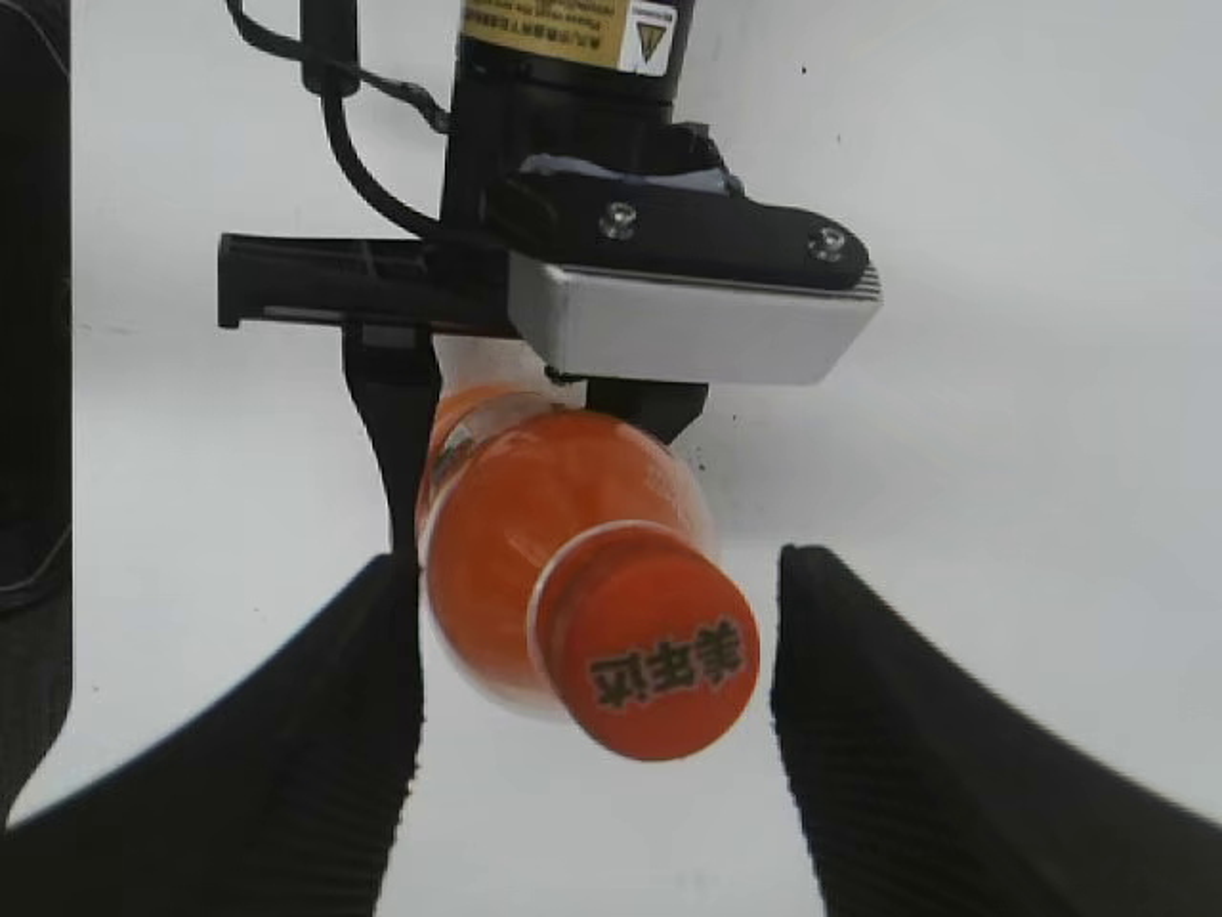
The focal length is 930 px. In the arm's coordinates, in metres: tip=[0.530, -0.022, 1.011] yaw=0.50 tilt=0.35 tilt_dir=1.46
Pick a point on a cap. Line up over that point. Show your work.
Cap: pixel (650, 660)
Spot straight below the gripper: (515, 477)
Offset right in the image ≈ 0.014 m
Offset up in the image ≈ -0.019 m
Image right, in the arm's axes = (cos(yaw), sin(yaw)) = (cos(0.50), sin(0.50)) = (0.878, 0.479)
Image up, in the arm's axes = (-sin(yaw), cos(yaw)) = (-0.479, 0.878)
Move = offset right * image right + offset up * image up = 0.014 * (0.878, 0.479) + (-0.019) * (-0.479, 0.878) = (0.021, -0.010) m
Target = tip + move = (0.530, -0.022) + (0.021, -0.010) = (0.551, -0.032) m
Length of the move = sqrt(0.021^2 + (-0.010)^2) = 0.023 m
Lined up before moving (within 0.02 m)? 0.023 >= 0.02, so no
